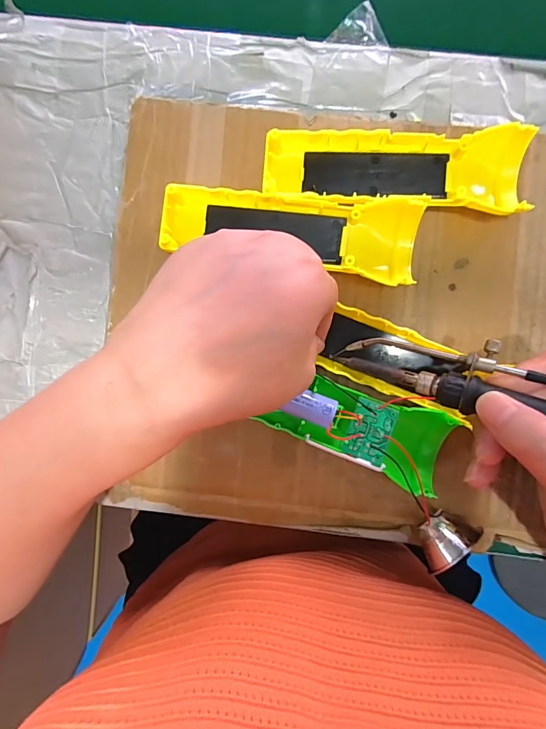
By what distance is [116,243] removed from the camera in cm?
26.4

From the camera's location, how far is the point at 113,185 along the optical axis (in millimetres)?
269

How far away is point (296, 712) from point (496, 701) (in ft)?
0.308

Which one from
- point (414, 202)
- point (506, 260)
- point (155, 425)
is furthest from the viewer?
point (506, 260)

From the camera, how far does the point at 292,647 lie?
7.44 inches

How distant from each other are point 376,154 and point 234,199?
0.320 ft

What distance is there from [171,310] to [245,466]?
14.6 cm

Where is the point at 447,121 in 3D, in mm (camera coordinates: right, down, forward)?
(119, -166, 262)

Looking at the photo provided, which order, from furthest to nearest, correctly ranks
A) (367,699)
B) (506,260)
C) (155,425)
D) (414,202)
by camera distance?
(506,260) → (414,202) → (367,699) → (155,425)

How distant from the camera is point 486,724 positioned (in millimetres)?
171

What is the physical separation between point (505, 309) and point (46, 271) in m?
0.318

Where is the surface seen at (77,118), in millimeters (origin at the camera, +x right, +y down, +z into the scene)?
(-138, -174, 271)

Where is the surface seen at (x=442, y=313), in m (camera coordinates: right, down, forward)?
(0.115, -0.034, 0.261)

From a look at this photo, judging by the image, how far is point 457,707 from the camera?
0.177 m

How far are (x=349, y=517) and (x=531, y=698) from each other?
0.122 metres

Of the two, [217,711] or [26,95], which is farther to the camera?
[26,95]

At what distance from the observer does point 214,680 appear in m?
0.168

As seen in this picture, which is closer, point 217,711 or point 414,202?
point 217,711

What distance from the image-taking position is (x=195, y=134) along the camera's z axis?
0.263 m

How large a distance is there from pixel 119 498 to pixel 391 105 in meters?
0.336

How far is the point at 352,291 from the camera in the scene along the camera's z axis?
0.261 meters

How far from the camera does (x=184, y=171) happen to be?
263 millimetres

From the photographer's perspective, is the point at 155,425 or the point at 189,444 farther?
the point at 189,444
